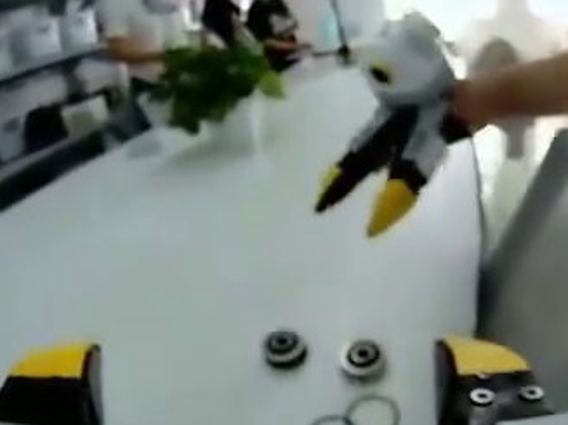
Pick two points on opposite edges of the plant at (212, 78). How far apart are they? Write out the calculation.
True span ≈ 29.8 cm
Edge pixels: (158, 102), (263, 57)
Span in pixels = sqrt((263 - 158)^2 + (102 - 57)^2) = 114 px
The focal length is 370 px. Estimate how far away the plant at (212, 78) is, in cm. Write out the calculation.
Depth = focal length * true span / span in pixels = 370 * 29.8 / 114 = 96.7 cm
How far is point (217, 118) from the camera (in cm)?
92.0
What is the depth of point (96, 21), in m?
2.460
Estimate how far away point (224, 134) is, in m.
0.983
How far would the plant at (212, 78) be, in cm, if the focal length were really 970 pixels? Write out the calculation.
Depth = focal length * true span / span in pixels = 970 * 29.8 / 114 = 253.6 cm
